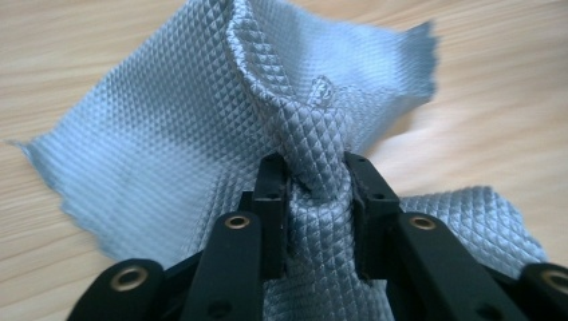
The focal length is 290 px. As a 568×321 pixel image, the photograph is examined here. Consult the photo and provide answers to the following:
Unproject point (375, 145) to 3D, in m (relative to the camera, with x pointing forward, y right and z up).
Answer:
(0.117, 0.037, 0.006)

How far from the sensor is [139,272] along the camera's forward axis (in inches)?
2.29

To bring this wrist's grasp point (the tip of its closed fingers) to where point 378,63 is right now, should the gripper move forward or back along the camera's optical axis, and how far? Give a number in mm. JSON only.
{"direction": "forward", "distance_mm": 28}

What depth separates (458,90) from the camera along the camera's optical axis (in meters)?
0.143

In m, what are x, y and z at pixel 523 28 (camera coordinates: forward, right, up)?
(0.161, 0.133, 0.074)

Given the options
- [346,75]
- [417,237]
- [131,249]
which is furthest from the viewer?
[346,75]

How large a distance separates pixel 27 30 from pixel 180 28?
11.7cm

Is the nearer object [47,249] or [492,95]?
[47,249]

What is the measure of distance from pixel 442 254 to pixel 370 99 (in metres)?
0.077

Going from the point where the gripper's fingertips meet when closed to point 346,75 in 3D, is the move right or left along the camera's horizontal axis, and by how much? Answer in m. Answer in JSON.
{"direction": "right", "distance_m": 0.020}

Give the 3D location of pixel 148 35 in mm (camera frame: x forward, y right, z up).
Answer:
(154, -73, 67)

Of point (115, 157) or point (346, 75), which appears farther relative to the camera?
point (346, 75)

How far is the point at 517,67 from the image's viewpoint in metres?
0.149

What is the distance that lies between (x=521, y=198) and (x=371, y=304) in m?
0.087

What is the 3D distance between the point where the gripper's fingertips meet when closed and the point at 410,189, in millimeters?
41

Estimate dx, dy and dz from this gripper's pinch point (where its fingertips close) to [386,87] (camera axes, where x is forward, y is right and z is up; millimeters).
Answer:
(18, 36, 41)

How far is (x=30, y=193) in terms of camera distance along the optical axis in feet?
0.385

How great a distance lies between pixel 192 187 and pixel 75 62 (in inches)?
4.03

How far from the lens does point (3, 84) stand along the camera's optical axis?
0.139 metres

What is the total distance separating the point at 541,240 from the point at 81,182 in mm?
170

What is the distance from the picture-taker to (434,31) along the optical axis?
15.8 centimetres

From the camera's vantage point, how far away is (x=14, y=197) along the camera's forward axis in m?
0.116

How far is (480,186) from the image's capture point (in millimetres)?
110

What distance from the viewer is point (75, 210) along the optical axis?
0.101m

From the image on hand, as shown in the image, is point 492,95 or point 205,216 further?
point 492,95

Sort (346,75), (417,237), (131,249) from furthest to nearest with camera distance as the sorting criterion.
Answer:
(346,75) > (131,249) > (417,237)

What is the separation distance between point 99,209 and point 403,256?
0.313 ft
